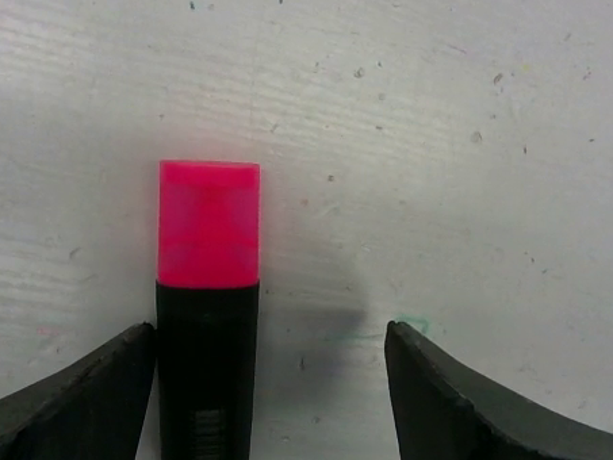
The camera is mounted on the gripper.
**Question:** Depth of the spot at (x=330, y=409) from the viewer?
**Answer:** Around 16.4 centimetres.

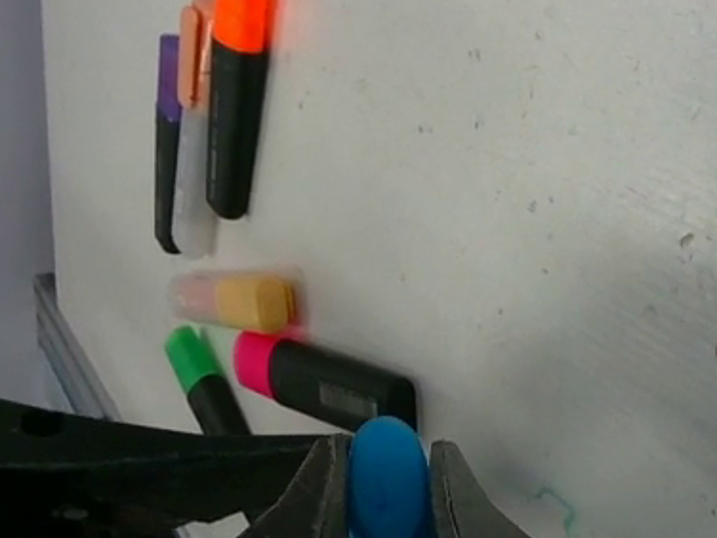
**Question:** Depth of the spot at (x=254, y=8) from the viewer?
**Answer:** Around 28.0 centimetres.

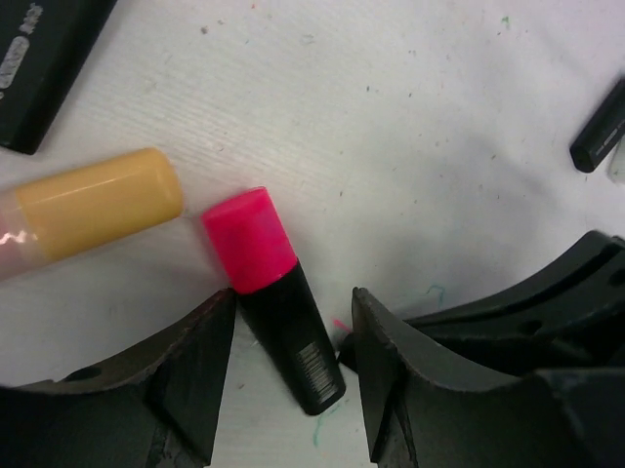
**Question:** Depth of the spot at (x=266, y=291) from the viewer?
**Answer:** Around 13.8 centimetres.

